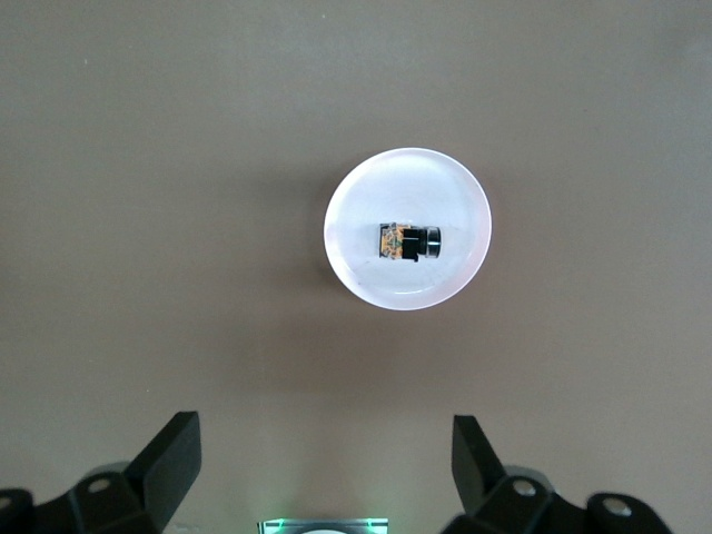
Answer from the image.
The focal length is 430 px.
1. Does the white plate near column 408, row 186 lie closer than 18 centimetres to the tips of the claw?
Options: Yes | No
No
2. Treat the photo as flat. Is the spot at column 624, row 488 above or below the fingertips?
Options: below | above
below
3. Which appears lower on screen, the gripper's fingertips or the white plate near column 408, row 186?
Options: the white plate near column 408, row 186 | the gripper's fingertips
the gripper's fingertips
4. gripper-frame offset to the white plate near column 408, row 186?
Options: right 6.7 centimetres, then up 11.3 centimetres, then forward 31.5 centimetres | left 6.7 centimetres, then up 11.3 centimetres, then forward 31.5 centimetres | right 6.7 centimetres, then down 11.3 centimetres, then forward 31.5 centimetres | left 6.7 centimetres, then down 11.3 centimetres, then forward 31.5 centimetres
right 6.7 centimetres, then up 11.3 centimetres, then forward 31.5 centimetres
